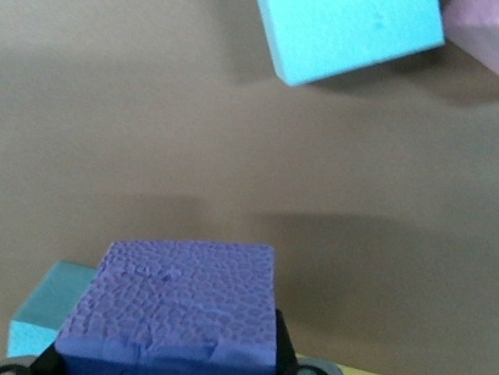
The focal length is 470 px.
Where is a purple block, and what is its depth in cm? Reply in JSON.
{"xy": [166, 345], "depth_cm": 11.4}
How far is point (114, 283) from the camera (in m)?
0.139
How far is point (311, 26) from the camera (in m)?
0.172
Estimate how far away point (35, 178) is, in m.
0.258
